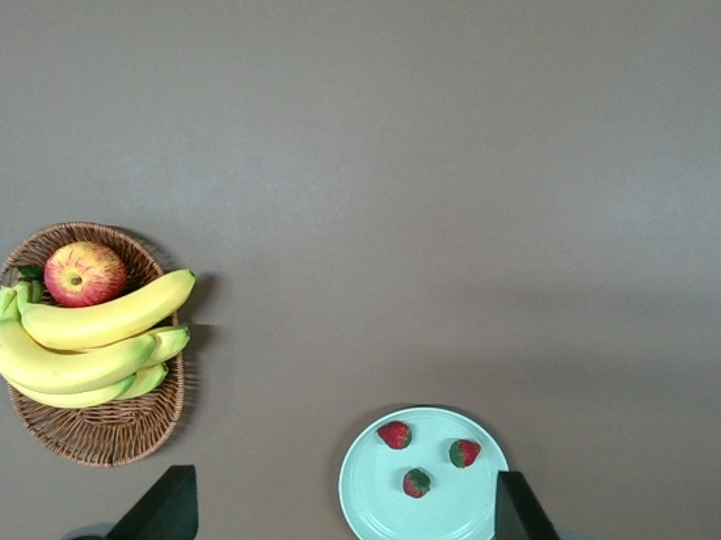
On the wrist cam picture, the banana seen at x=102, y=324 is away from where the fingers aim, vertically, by 1.5 cm up.
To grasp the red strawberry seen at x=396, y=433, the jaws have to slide right.
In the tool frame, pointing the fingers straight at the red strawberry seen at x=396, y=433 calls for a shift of 2.9 cm right and 11.7 cm down.
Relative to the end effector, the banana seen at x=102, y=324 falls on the left.
